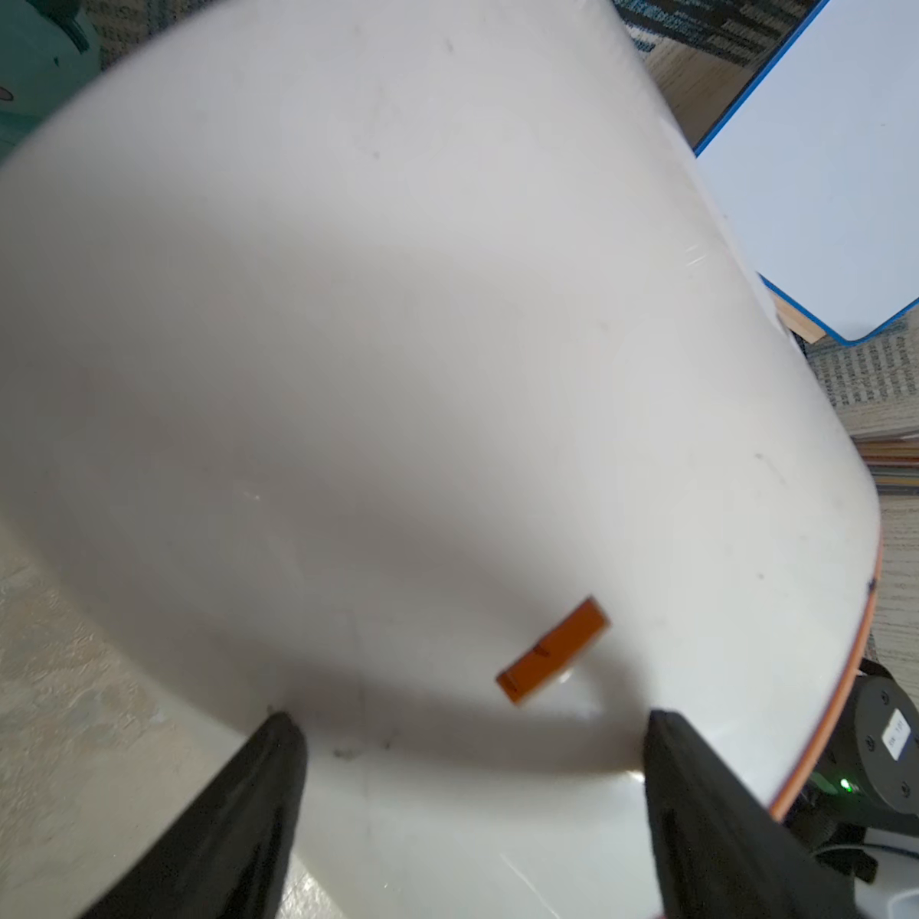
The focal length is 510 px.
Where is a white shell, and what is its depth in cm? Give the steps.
Location: (365, 358)
Edge pixels: (127, 59), (782, 813)
Span in pixels = √((782 - 127)² + (813 - 59)²) = 999 px
Real span ≈ 16.9 cm
Distance = focal length · real span / span in pixels = 510 · 16.9 / 999 = 8.6 cm
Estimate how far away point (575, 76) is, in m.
0.10
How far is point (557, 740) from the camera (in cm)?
9.2
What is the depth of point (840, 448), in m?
0.13
